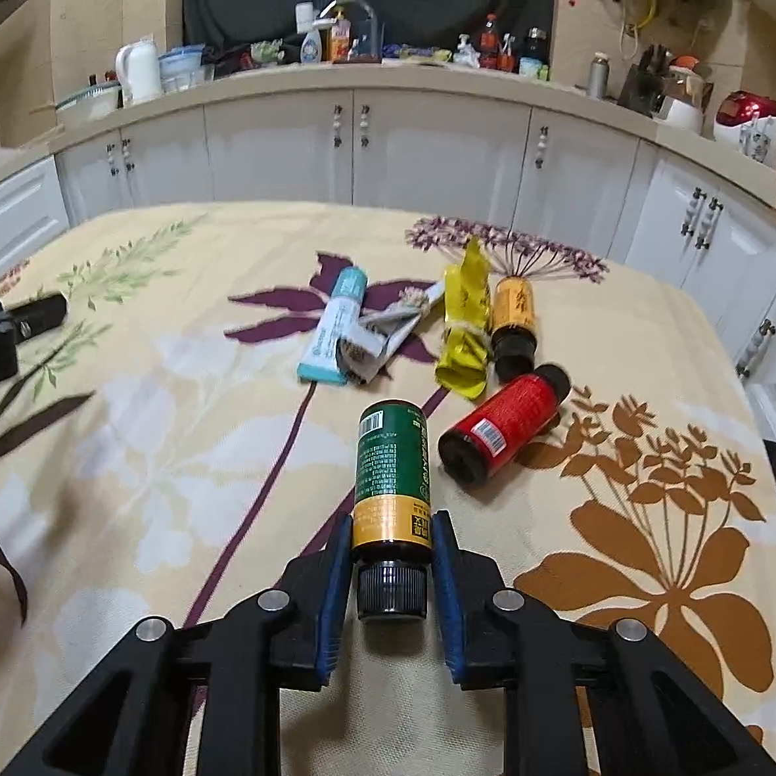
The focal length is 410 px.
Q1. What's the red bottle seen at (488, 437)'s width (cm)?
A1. ~2.2 centimetres

